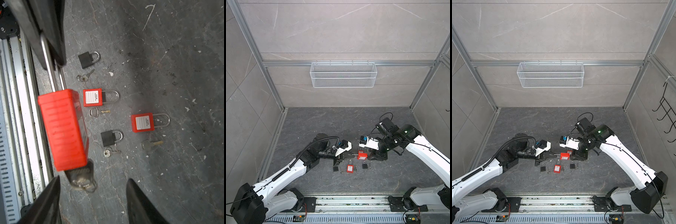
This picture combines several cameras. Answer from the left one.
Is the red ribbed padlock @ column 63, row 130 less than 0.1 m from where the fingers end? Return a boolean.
true
